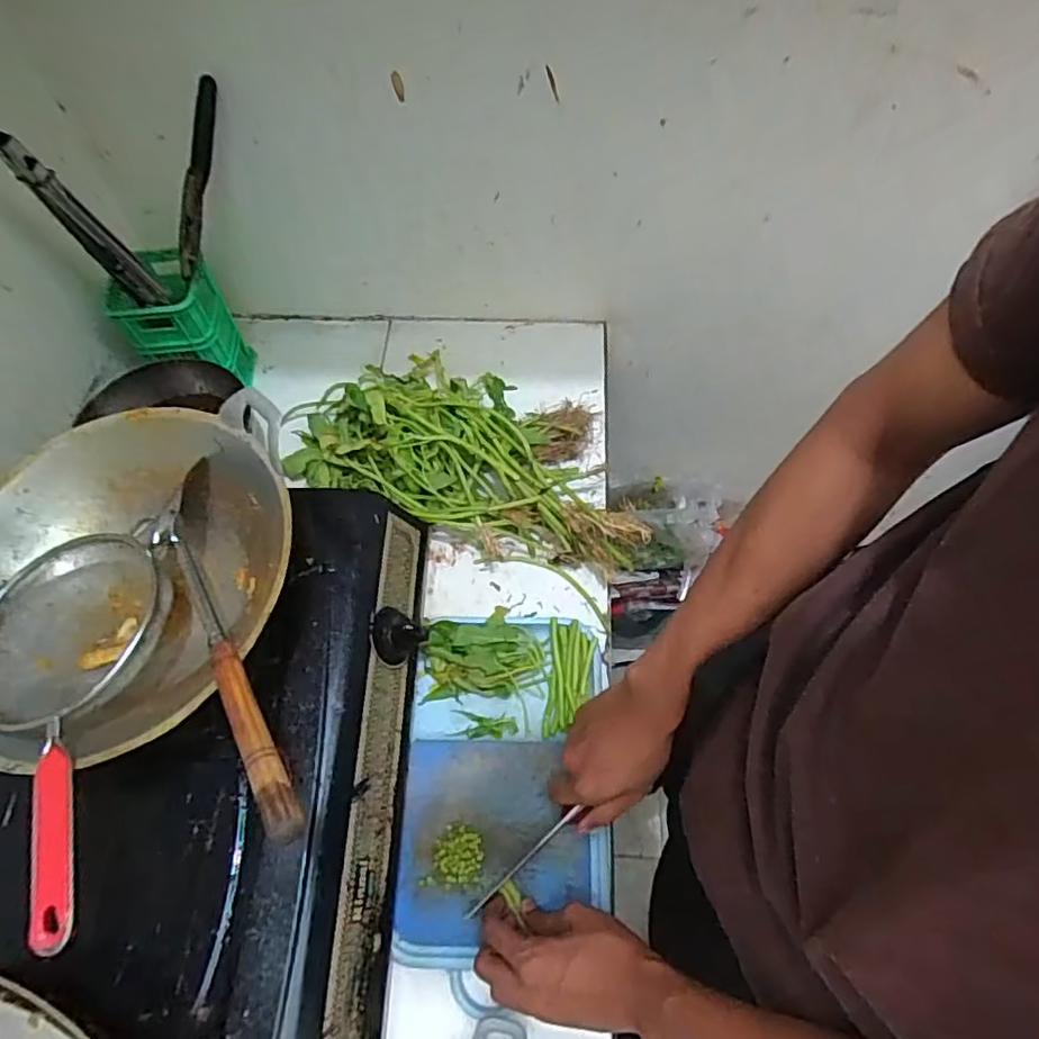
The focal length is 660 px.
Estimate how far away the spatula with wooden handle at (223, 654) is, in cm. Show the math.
Edges: (184, 478), (280, 839)
Physical size: about 27.4 cm
Size in pixels = sqrt((280 - 184)^2 + (839 - 478)^2) = 374 px
Distance = focal length * physical size / size in pixels = 660 * 27.4 / 374 = 48.4 cm
